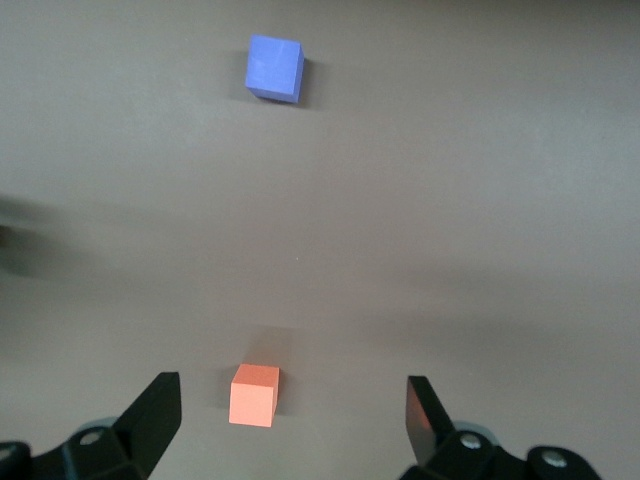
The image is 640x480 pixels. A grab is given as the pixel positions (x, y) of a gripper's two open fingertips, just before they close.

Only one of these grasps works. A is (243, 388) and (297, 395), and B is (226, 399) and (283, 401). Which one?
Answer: B

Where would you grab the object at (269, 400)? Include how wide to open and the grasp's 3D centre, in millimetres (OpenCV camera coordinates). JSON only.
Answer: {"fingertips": [[228, 390], [282, 396]], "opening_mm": 81, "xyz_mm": [-100, 227, 576]}

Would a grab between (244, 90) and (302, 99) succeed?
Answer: Yes

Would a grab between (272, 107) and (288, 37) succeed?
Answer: Yes

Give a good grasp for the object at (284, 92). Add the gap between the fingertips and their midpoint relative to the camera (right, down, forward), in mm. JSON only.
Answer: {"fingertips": [[244, 67], [307, 77]], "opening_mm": 82, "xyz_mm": [-60, -217, 494]}

